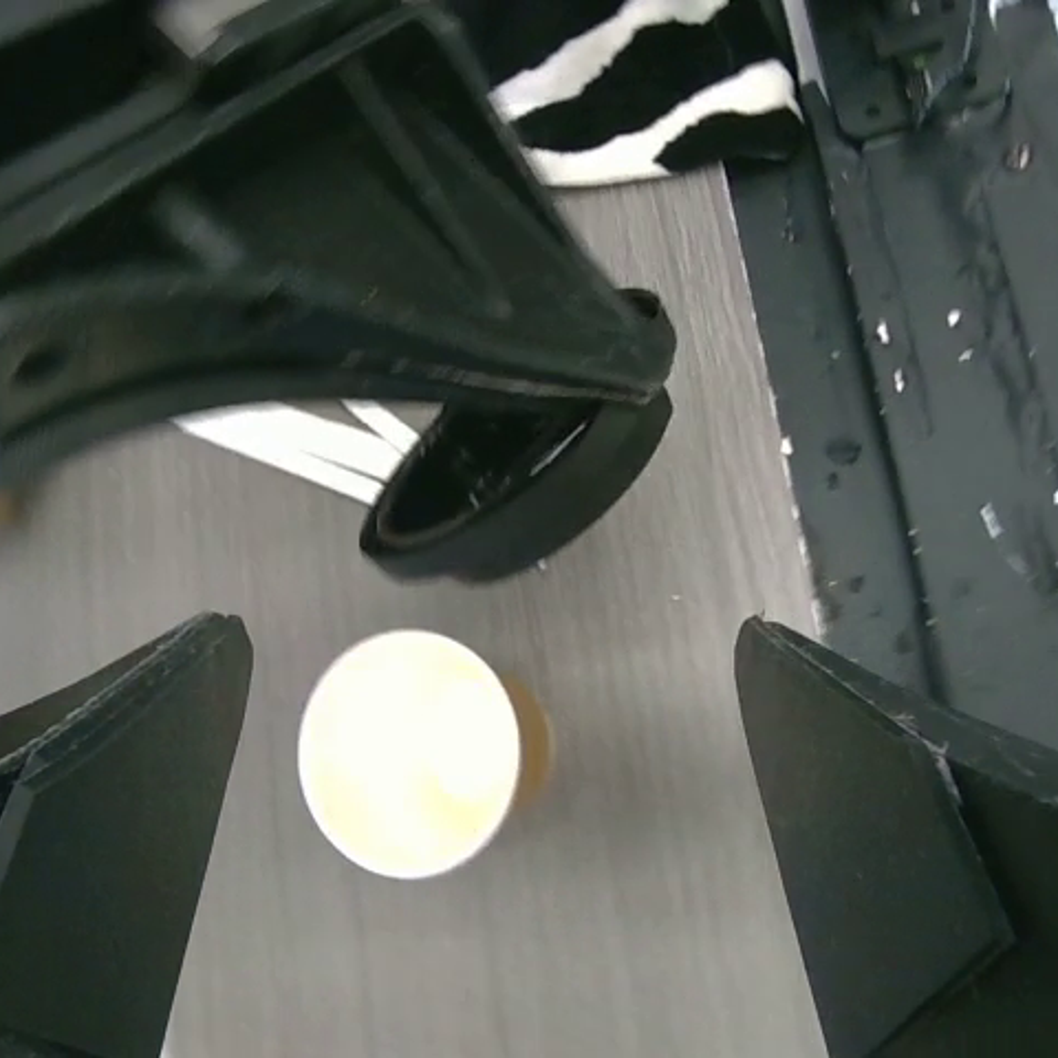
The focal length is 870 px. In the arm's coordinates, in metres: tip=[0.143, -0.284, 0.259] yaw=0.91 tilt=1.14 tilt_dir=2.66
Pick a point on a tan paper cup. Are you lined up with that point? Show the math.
Tan paper cup: at (424, 748)
Spot straight below the gripper: (708, 695)
Error right in the image ≈ -0.096 m
Error up in the image ≈ -0.020 m
Image right, in the arm's axes = (cos(yaw), sin(yaw)) = (cos(0.91), sin(0.91)) = (0.614, 0.790)
Image up, in the arm's axes = (-sin(yaw), cos(yaw)) = (-0.790, 0.614)
Move = error right × image right + error up × image up = -0.096 × (0.614, 0.790) + (-0.020) × (-0.790, 0.614) = (-0.043, -0.088) m
Target = tip + move = (0.143, -0.284) + (-0.043, -0.088) = (0.100, -0.372) m
Distance to move = √((-0.043)² + (-0.088)²) = 0.098 m
Lined up (within 0.02 m)? 0.098 ≥ 0.02, so no
